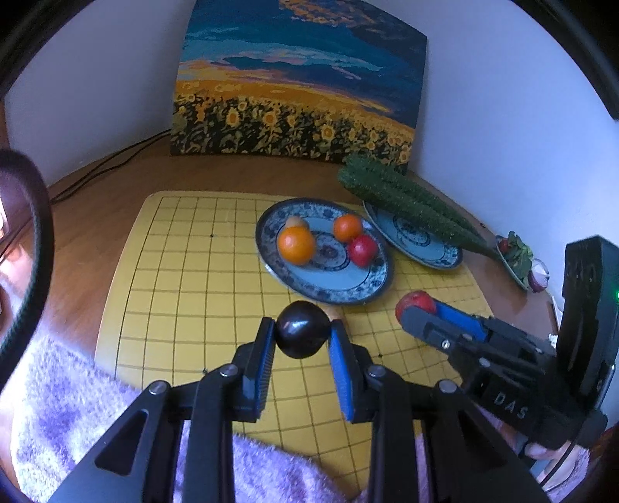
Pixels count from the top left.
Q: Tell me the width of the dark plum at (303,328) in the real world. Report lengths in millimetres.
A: The dark plum at (303,328): about 28 mm.
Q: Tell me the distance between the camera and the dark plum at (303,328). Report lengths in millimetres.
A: Depth: 107 mm.
